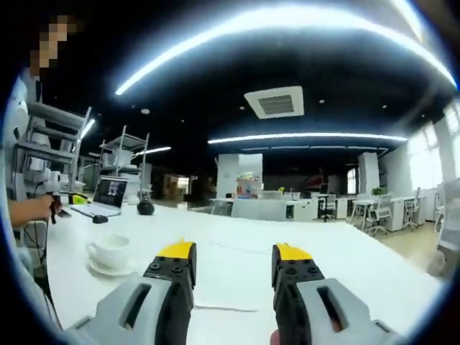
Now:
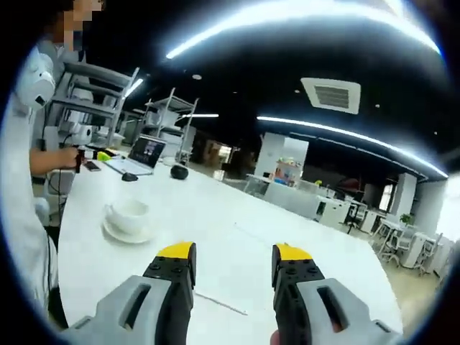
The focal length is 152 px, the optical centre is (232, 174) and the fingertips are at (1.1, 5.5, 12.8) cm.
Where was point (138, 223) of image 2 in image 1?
[123, 255]
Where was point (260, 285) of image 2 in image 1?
[254, 289]
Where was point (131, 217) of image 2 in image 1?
[116, 249]
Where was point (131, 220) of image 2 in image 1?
[115, 252]
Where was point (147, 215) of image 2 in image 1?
[130, 247]
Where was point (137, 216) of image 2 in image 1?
[121, 248]
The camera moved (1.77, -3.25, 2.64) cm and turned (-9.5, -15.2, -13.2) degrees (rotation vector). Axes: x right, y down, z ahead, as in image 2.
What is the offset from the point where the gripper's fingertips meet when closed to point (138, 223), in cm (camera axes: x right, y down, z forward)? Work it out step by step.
Same point in image 1: (123, 255)
Lens distortion: too large to triangulate
Depth by eye ~ 27.4 cm
Right of the camera ~ -20.8 cm
Down from the camera ~ 11.0 cm
Offset = (right, down, depth) - fingertips = (-20.8, 11.0, 27.4) - (1.1, 5.5, 12.8) = (-21.9, 5.5, 14.6) cm
Is that point where the fingertips would close? no
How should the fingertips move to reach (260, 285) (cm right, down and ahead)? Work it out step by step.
Same point in image 1: (254, 289)
Lens distortion: too large to triangulate
Depth by eye ~ 27.0 cm
Right of the camera ~ 6.2 cm
Down from the camera ~ 25.2 cm
Offset = (right, down, depth) - fingertips = (6.2, 25.2, 27.0) - (1.1, 5.5, 12.8) = (5.1, 19.7, 14.2) cm
Is that point where the fingertips would close? no
